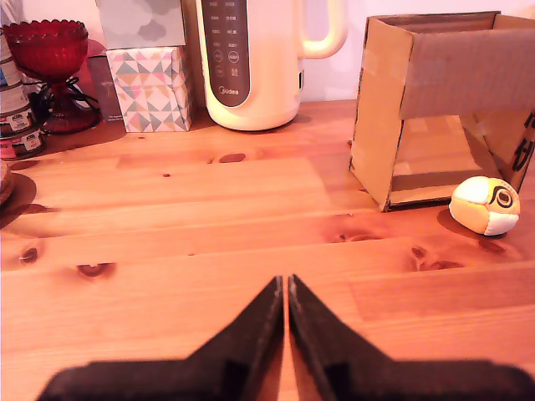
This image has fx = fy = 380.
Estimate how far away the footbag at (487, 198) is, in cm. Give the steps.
True span ≈ 5.4 cm
Endpoints: (477, 233), (493, 178)
Span in the image = √((493 - 477)² + (233 - 178)²) = 57 px
Distance = focal length × true span / span in the image = 380 × 5.4 / 57 = 36.0 cm
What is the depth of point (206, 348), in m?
0.083
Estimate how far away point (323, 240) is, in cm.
36.8
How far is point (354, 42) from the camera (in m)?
0.675
